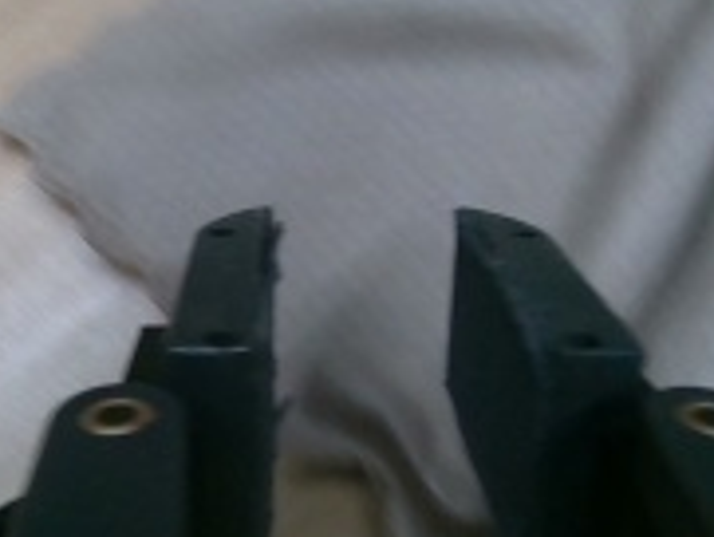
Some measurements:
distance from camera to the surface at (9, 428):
11.8 cm
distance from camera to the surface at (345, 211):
11.2 cm
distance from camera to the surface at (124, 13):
13.8 cm
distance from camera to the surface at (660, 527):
6.8 cm
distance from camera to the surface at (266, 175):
11.8 cm
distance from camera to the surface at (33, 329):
12.2 cm
